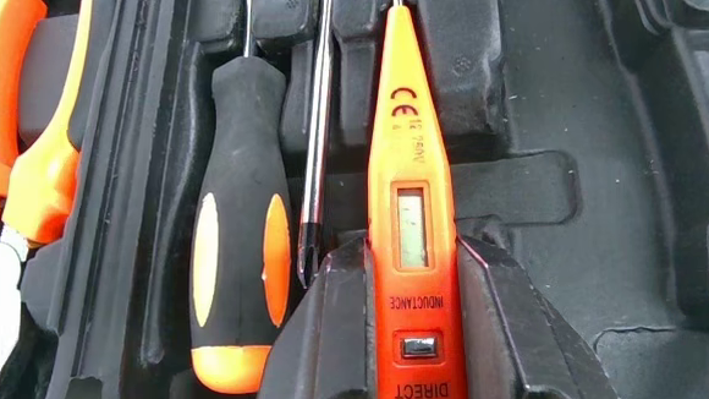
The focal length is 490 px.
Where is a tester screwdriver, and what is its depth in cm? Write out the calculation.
Position in the image: (410, 240)
Endpoints: (370, 224), (454, 221)
Apparent span = sqrt((454 - 370)**2 + (224 - 221)**2) = 84 px
Real span ~ 1.6 cm
Distance from the camera = focal length * real span / apparent span = 490 * 1.6 / 84 = 9.3 cm
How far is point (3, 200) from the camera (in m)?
0.13
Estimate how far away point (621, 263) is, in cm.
11.0
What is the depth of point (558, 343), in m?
0.07
